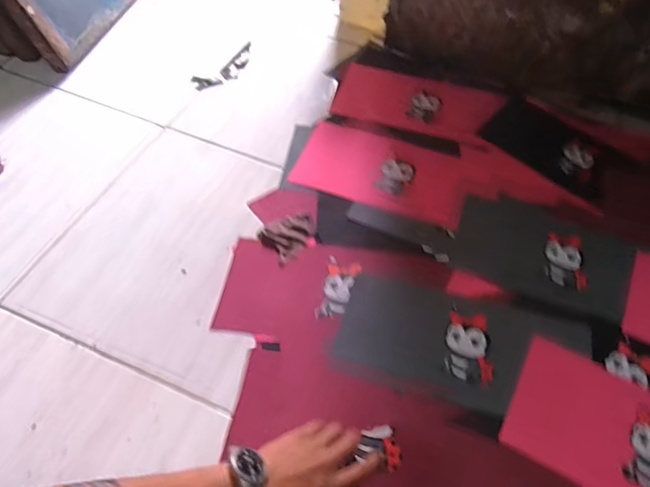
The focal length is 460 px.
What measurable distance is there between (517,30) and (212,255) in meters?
0.675

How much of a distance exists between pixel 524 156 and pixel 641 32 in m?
0.271

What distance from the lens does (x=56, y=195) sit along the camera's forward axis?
76.0 centimetres

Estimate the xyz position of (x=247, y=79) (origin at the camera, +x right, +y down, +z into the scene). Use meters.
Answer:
(-0.152, -0.328, 0.921)

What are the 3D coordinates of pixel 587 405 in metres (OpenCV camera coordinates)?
(0.342, 0.211, 0.571)

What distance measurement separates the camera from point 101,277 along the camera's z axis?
68.1 centimetres

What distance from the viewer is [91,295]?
0.665m

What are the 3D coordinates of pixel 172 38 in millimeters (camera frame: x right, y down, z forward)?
(-312, -422, 961)

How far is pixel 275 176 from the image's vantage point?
0.784 metres

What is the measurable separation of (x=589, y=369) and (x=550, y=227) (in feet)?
0.759

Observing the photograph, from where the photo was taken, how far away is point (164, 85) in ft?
2.950

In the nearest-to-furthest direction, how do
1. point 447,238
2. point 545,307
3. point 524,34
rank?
point 545,307 < point 447,238 < point 524,34

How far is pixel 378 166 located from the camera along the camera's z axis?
31.13 inches

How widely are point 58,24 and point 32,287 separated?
514 mm

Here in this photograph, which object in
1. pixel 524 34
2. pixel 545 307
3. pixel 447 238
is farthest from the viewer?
pixel 524 34

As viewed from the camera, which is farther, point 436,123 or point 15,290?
point 436,123

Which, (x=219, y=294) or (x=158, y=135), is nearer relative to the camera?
(x=219, y=294)

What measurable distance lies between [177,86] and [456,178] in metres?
0.557

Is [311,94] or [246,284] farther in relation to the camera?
[311,94]

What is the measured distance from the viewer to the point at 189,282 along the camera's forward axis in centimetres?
67.9

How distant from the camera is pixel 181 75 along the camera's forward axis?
909mm

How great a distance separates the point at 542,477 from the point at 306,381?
311 millimetres

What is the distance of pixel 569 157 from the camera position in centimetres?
79.0
